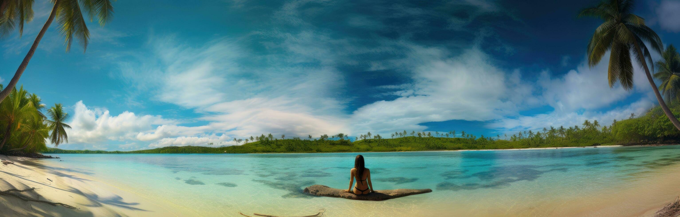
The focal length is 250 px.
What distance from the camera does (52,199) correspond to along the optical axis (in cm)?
493

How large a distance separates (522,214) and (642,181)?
739cm

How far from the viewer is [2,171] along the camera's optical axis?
7.21 metres

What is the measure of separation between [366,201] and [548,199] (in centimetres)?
502

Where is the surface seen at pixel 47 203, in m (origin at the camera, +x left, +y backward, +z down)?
(5.24, -4.52, 1.70)

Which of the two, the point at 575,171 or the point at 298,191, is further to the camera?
the point at 575,171

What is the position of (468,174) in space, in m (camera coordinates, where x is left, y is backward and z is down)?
(-7.13, -14.02, 3.65)

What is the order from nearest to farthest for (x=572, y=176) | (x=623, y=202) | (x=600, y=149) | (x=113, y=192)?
(x=623, y=202)
(x=113, y=192)
(x=572, y=176)
(x=600, y=149)

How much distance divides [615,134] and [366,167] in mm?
84130

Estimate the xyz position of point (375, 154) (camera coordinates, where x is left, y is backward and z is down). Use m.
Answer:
(-10.09, -71.19, 12.97)

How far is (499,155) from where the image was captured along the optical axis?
44719 millimetres

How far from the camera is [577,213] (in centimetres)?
562

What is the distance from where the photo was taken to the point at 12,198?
13.7ft

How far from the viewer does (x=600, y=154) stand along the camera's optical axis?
102ft

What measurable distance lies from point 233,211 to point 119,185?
7463mm

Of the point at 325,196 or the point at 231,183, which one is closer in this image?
the point at 325,196

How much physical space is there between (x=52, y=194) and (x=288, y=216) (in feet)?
16.4

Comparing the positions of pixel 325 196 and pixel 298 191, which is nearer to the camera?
pixel 325 196

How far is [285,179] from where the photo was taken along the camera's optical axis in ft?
41.8

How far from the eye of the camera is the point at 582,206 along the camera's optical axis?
615 centimetres

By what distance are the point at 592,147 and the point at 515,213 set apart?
93594 mm

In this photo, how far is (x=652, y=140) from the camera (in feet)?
187

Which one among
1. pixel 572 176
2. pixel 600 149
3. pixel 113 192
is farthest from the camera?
pixel 600 149
